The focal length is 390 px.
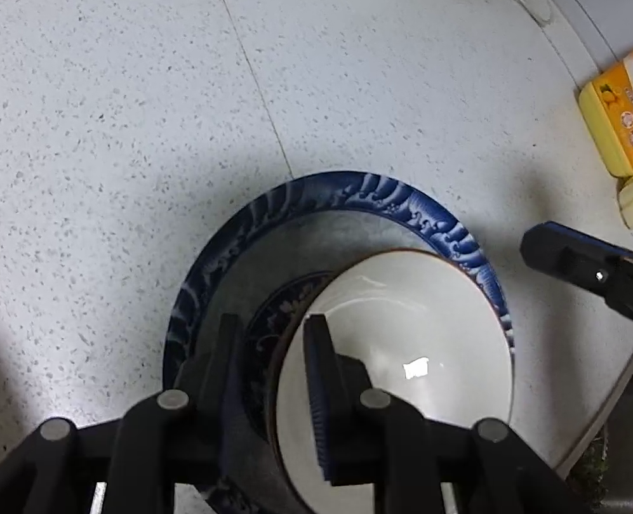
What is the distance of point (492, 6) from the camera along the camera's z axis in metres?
0.415

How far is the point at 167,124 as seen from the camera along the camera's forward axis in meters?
0.188

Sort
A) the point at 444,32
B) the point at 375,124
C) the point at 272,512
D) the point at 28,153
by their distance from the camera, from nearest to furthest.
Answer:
1. the point at 272,512
2. the point at 28,153
3. the point at 375,124
4. the point at 444,32

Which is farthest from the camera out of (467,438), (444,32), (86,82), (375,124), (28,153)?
(444,32)

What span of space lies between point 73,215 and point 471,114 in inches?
11.94

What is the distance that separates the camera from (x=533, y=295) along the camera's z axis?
0.892ft

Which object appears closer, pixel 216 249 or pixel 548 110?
pixel 216 249

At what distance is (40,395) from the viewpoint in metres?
0.132

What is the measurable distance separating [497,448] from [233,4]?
0.940ft

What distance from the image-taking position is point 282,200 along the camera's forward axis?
0.151 metres

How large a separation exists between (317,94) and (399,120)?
63 mm

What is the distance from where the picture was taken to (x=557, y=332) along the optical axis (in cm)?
27.7

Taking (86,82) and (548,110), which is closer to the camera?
(86,82)

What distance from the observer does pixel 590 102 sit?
409 mm

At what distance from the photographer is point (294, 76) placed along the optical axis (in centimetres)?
23.1

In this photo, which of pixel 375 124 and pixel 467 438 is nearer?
pixel 467 438

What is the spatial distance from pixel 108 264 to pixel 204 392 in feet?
0.350

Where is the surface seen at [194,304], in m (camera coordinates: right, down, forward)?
(-0.040, 0.016, 0.124)

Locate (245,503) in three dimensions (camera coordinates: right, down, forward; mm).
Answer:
(-23, 90, 119)

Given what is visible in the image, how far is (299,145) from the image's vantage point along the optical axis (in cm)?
21.8

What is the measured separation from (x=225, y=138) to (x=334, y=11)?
0.164 meters

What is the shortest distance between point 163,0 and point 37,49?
93 millimetres

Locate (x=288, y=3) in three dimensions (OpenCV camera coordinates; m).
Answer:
(-0.017, -0.192, 0.250)
